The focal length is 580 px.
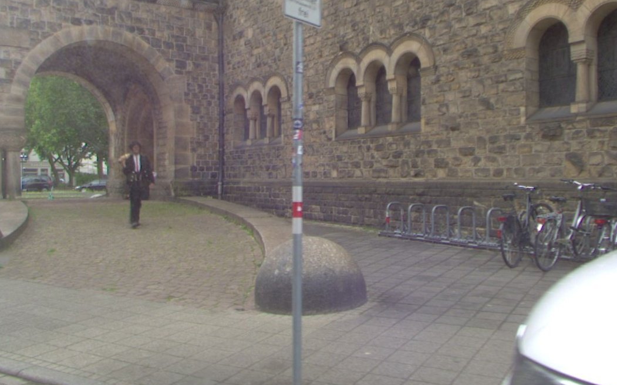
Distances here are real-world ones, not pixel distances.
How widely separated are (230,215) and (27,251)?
16.5 ft

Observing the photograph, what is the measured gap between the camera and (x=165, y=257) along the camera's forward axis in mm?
9474

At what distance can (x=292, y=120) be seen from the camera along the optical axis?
52.0 feet

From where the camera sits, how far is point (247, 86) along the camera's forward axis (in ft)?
58.4

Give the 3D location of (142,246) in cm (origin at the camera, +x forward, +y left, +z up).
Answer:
(1046, 304, -95)

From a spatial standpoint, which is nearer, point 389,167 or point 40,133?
point 389,167

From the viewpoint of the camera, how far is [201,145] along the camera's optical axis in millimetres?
18768

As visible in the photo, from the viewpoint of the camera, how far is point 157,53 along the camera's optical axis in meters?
17.8

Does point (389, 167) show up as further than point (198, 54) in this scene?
No

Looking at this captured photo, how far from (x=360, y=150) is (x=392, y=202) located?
1593mm

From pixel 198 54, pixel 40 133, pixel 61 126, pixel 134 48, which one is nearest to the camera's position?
pixel 134 48

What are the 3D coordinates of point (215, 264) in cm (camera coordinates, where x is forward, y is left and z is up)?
(892, 145, -107)

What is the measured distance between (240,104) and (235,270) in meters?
11.0

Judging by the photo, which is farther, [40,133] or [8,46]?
[40,133]

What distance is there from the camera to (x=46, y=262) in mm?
9252

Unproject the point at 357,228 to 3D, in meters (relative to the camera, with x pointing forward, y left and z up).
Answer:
(13.36, -1.12, -0.80)

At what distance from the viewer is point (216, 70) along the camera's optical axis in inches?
749

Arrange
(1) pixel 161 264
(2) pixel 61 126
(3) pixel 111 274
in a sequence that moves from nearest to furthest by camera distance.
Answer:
(3) pixel 111 274
(1) pixel 161 264
(2) pixel 61 126

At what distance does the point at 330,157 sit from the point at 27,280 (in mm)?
8138

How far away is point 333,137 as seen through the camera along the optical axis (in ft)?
47.4

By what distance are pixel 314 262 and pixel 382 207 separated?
6.85m

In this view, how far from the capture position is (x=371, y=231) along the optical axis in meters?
12.8

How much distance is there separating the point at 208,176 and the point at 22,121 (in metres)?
5.82
